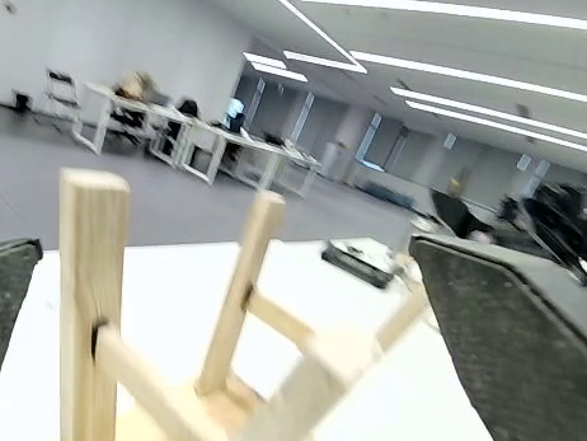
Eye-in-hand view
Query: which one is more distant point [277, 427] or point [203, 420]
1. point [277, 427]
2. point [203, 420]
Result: 2.
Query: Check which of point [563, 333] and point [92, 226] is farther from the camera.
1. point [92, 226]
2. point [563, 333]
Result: 1.
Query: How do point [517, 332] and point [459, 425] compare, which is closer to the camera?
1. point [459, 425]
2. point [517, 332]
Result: 2.
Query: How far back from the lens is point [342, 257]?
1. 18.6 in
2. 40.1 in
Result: 2.
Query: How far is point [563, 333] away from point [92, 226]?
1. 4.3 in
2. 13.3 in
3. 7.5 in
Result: 3.
